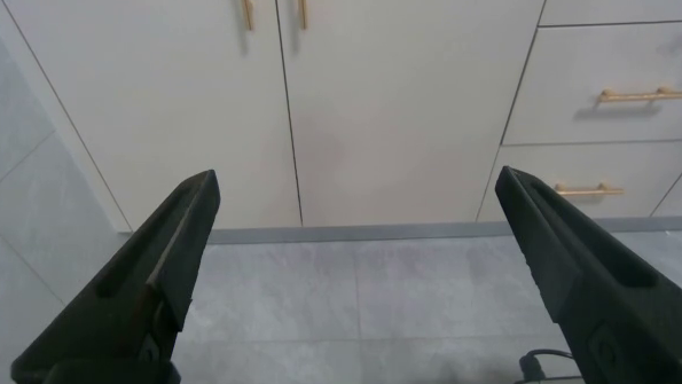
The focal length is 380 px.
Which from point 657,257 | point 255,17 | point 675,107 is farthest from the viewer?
point 657,257

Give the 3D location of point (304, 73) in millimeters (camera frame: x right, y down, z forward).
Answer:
(-62, -201, 629)

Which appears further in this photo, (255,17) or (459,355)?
(459,355)

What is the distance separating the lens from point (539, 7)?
1.898 ft

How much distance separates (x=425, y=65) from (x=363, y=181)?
0.27 m

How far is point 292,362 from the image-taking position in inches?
30.00

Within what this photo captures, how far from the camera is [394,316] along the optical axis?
2.749ft

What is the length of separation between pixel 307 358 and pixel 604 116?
2.511 ft

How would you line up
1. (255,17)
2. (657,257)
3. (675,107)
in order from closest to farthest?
(255,17) < (675,107) < (657,257)

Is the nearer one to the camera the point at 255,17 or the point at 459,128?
the point at 255,17

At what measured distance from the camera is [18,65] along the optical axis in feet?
1.92

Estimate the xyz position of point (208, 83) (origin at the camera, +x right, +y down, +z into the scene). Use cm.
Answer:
(-22.8, -18.7, 63.1)

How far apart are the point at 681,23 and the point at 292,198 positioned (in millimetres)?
756

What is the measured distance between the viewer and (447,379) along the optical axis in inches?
29.13

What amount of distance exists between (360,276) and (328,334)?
0.546 ft

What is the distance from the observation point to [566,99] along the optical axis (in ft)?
2.26

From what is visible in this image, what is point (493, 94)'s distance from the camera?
0.68 meters

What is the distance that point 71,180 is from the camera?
703 millimetres

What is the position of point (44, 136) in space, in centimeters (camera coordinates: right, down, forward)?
(-52.8, -9.8, 63.6)

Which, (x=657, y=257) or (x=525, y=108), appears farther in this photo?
(x=657, y=257)

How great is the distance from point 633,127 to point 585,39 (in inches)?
9.95

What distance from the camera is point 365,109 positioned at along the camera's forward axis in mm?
683

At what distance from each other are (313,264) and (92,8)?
2.226 ft
